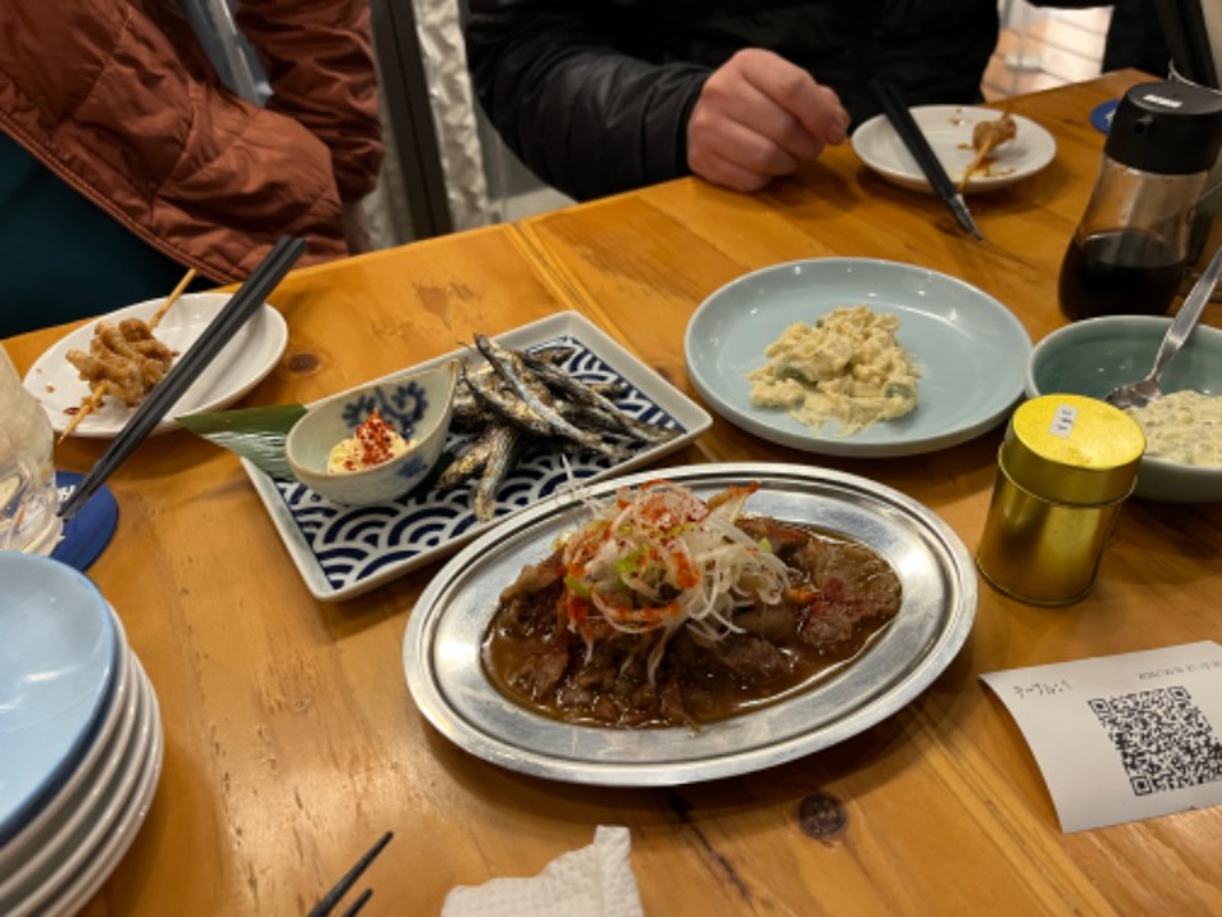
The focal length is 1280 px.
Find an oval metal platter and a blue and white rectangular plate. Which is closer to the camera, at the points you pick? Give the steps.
Oval metal platter: pixel (729, 738), depth ~ 47.9 cm
Blue and white rectangular plate: pixel (448, 514), depth ~ 58.8 cm
Comparison: 47.9 < 58.8
Closer to the camera: oval metal platter
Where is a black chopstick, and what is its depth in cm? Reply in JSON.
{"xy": [188, 367], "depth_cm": 65.9}
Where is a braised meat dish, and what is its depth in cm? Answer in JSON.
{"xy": [685, 613], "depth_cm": 49.9}
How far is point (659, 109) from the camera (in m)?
0.867
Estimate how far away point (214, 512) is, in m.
0.606
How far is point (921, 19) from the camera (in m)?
0.913
